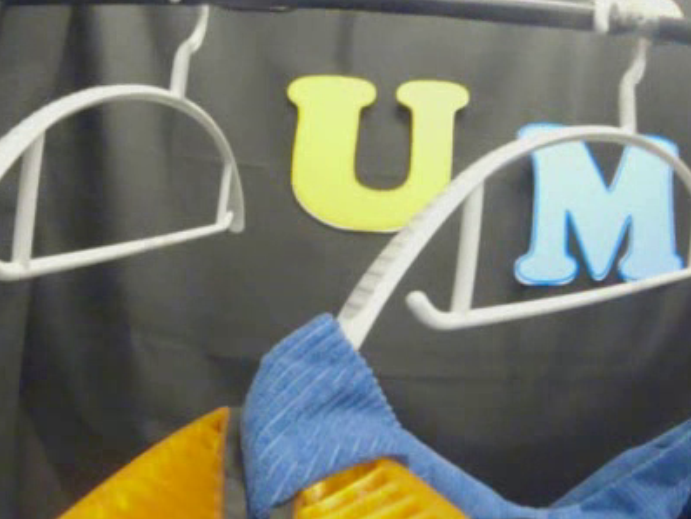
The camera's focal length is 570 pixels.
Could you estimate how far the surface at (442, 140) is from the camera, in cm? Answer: 99.0 cm
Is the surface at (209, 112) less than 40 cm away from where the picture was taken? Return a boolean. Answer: False
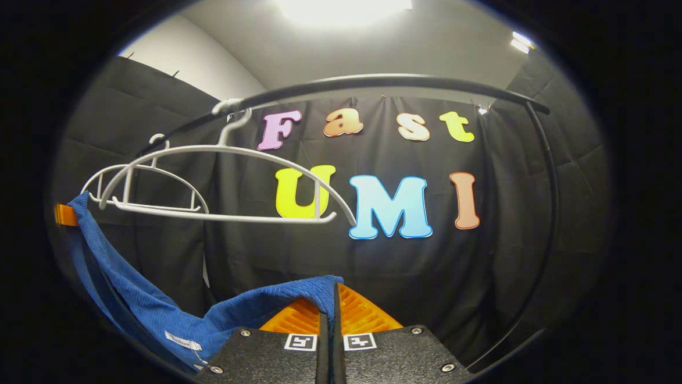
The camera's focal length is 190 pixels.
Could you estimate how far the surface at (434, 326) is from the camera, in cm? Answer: 58.5 cm
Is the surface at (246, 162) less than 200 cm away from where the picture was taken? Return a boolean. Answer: True
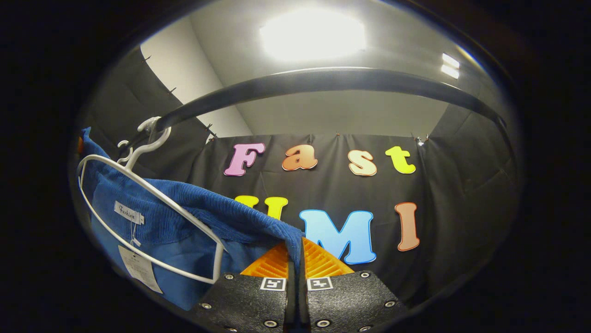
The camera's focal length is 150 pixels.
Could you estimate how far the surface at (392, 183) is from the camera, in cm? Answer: 73.2 cm
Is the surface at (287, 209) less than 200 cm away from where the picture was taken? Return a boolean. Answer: True
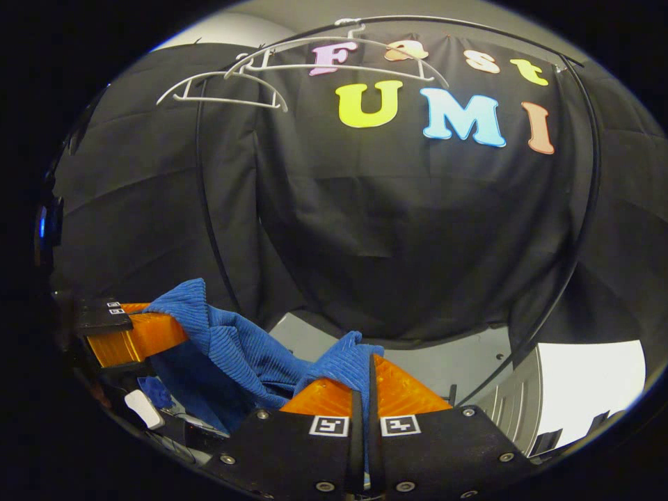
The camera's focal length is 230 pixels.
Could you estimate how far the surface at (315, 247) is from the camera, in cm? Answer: 103.0 cm
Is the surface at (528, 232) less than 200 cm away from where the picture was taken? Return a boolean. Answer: True
